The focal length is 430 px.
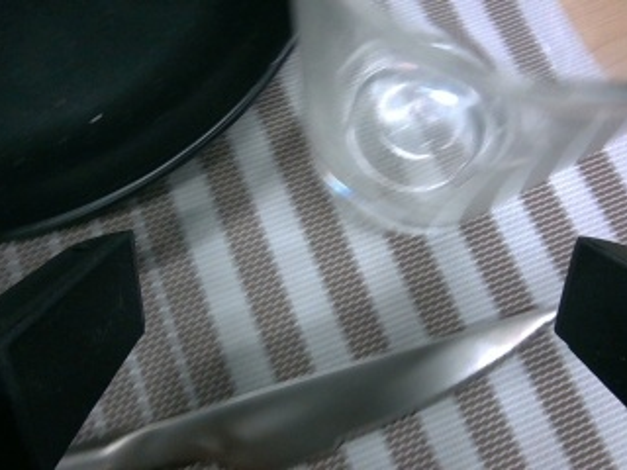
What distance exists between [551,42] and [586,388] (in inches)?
4.56

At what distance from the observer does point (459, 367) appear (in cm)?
11.9

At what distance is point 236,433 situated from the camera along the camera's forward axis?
113 millimetres

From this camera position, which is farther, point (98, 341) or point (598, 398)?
point (598, 398)

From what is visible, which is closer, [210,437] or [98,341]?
[98,341]

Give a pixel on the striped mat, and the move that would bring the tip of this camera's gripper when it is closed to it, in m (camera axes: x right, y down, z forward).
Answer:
(287, 284), offset (-0.017, 0.007, 0.014)

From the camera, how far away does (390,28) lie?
148 millimetres

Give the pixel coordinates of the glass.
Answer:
(441, 118)

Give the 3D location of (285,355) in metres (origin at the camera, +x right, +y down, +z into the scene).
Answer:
(-0.008, 0.035, 0.122)

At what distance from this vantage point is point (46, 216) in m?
0.099

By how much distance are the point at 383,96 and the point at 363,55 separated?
1.7cm

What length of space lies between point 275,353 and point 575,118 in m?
0.125

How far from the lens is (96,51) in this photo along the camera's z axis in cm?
13.7

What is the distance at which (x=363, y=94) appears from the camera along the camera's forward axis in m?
0.143

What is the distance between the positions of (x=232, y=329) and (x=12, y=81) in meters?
0.106

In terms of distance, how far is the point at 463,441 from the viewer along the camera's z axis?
0.118m

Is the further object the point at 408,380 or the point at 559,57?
the point at 559,57

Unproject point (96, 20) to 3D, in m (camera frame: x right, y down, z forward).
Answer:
(-0.072, -0.071, 0.140)

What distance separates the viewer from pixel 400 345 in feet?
0.406
